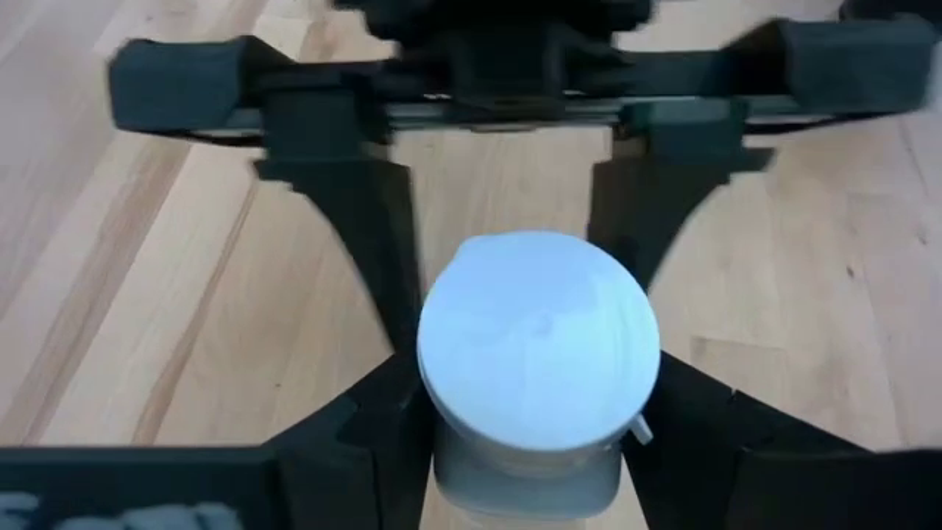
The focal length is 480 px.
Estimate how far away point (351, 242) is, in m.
0.124
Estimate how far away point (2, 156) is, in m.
0.265
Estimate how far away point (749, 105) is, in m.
0.110
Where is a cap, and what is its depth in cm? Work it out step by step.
Position in the image: (537, 339)
Edges: (418, 341), (658, 341)
Span in the image = 658 - 418 = 240 px
Physical span ~ 3.8 cm
Depth = focal length * physical span / span in the image = 480 * 3.8 / 240 = 7.6 cm
